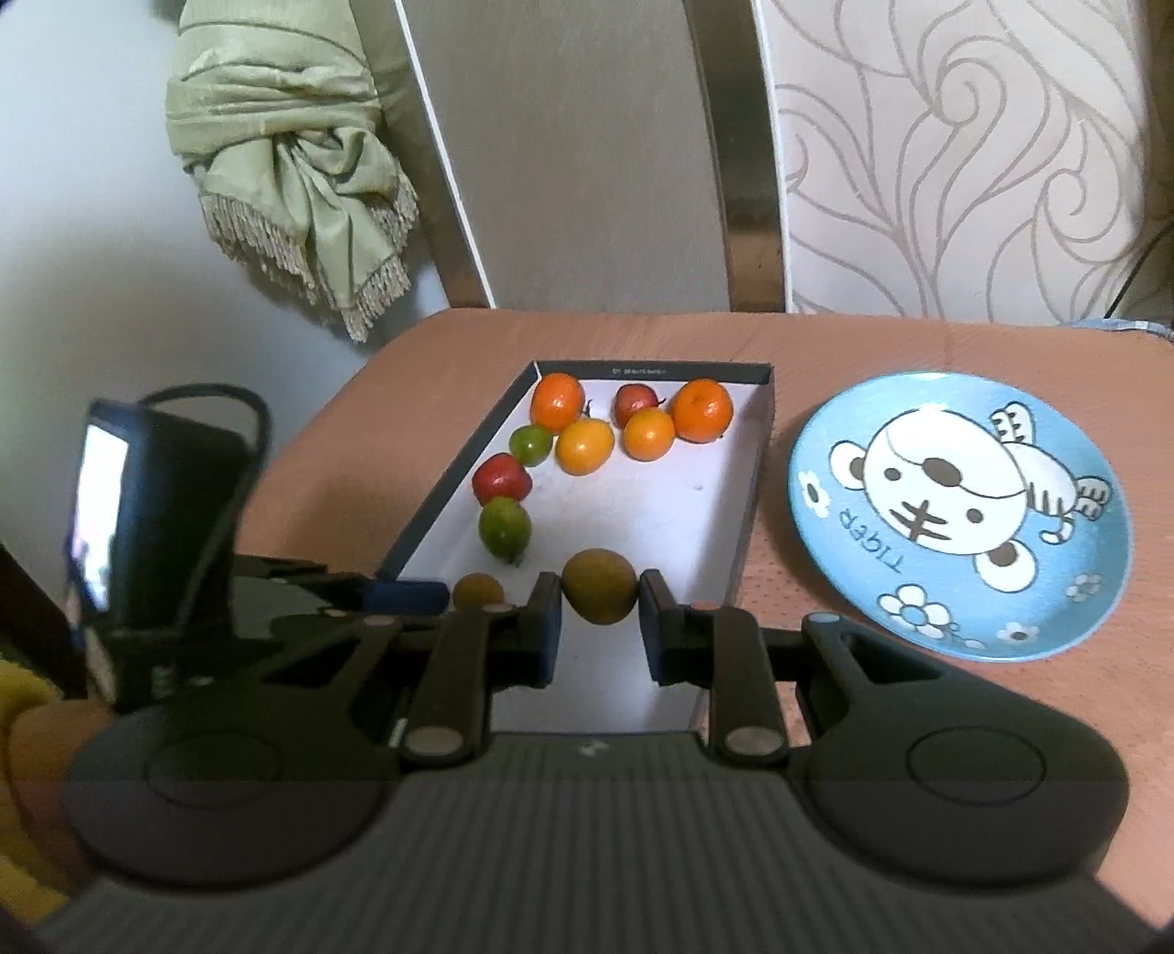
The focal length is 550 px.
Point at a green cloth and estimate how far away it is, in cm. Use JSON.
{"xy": [275, 114], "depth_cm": 38.8}
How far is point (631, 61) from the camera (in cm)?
39.3
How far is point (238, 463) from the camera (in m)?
0.111
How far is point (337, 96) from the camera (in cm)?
41.7
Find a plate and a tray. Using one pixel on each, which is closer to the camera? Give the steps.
Plate: at (963, 514), depth ≈ 25.3 cm
Tray: at (679, 514), depth ≈ 30.6 cm
Comparison: 25.3 < 30.6
Closer: plate
